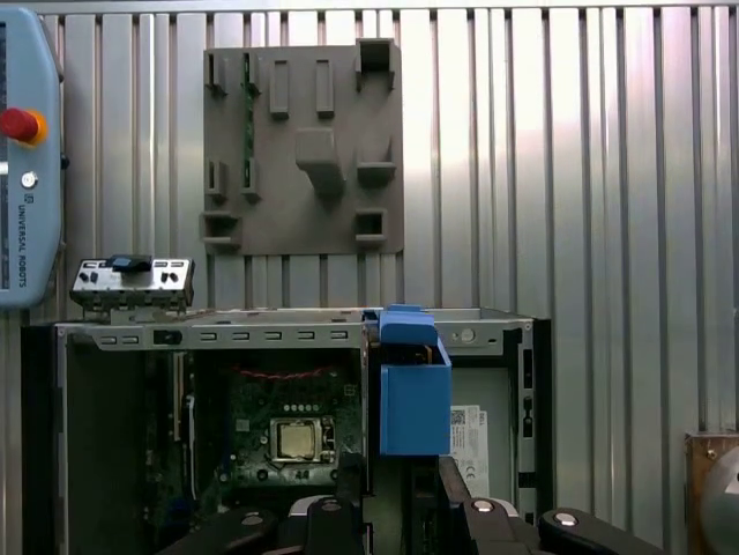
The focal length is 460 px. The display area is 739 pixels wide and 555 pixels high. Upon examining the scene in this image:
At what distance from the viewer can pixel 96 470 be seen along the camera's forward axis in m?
0.365

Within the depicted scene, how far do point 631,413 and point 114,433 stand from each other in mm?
509

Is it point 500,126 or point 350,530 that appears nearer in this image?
point 350,530

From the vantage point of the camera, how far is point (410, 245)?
0.480 metres

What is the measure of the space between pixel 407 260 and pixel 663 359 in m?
0.291

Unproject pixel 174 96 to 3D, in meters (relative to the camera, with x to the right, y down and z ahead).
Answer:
(-0.208, -0.199, 0.483)

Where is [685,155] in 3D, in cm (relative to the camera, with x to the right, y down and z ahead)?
(33.6, -13.6, 48.1)

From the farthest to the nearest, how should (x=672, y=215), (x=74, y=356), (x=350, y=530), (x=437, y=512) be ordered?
1. (x=672, y=215)
2. (x=74, y=356)
3. (x=437, y=512)
4. (x=350, y=530)

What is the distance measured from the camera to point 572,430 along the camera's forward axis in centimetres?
47.8

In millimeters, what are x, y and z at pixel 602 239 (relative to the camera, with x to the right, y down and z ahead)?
(245, -46, 480)

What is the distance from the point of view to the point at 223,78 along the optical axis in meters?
0.463

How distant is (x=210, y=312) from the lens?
0.424m

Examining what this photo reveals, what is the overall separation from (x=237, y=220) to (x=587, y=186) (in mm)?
366

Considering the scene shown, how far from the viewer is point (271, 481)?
0.459 m

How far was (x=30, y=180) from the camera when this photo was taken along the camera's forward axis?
436 millimetres

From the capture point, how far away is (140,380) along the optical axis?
1.495 feet

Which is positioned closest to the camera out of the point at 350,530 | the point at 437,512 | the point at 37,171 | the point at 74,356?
the point at 350,530

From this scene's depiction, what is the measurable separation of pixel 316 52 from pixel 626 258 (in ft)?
1.279

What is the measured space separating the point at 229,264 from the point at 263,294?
0.048 metres

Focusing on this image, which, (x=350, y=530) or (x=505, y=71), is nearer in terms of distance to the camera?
(x=350, y=530)

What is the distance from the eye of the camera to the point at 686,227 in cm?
48.0

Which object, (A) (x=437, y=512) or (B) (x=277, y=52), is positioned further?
(B) (x=277, y=52)

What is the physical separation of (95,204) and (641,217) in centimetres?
58.0
